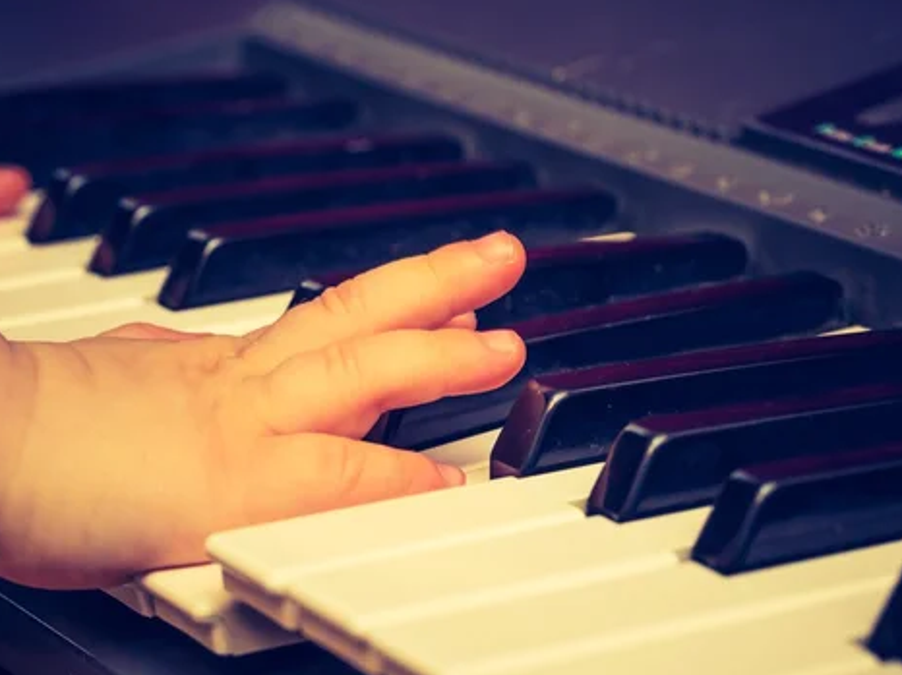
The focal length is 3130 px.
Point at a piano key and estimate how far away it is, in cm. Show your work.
Location: (633, 343)
Opposite edges: (390, 420), (835, 281)
Size in the image = sqrt((835 - 390)^2 + (420 - 281)^2) = 466 px
Physical size ≈ 7.5 cm
Distance = focal length * physical size / size in the image = 3130 * 7.5 / 466 = 50.4 cm
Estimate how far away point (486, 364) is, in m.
0.467
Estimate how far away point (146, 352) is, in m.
0.482
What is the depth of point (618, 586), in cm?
42.1
